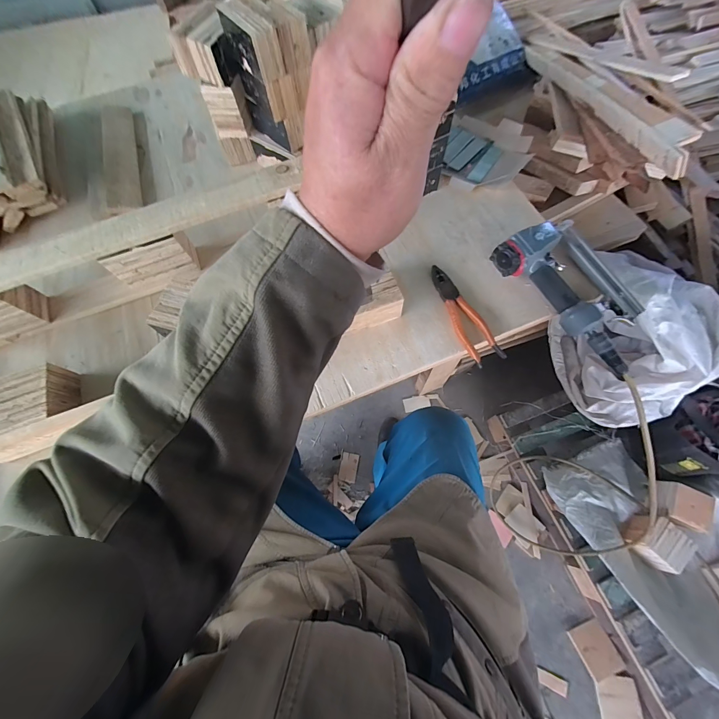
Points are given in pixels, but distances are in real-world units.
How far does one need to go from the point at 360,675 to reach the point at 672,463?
3.297 feet

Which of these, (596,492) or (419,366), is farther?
(596,492)

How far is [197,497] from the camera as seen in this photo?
0.20 metres

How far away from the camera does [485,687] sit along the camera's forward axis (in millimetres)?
302

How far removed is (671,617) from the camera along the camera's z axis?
790 millimetres

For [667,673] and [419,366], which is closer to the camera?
[419,366]

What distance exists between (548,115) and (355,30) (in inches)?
48.74

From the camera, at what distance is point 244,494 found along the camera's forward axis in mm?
218

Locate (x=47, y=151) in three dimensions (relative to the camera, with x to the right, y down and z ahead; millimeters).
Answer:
(-783, -523, 808)

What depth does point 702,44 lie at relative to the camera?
121.8cm

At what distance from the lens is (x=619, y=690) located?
0.83 metres

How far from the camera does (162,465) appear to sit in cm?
18.7

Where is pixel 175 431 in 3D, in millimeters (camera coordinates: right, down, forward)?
(-111, 44, 194)

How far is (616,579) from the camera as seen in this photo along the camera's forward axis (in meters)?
0.77

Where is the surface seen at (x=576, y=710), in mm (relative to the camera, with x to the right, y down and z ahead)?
(554, 898, 823)

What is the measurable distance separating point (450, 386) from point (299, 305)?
1.07 m

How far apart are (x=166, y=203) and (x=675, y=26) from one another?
2.06 m

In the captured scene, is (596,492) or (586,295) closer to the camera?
(586,295)

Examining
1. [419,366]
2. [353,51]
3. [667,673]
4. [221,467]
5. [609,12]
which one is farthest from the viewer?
[609,12]

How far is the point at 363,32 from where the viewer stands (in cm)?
12.1

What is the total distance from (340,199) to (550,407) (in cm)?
106.4

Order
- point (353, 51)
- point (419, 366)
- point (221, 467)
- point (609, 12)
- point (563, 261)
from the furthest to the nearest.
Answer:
point (609, 12), point (563, 261), point (419, 366), point (221, 467), point (353, 51)

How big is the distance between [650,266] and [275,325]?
1.18m
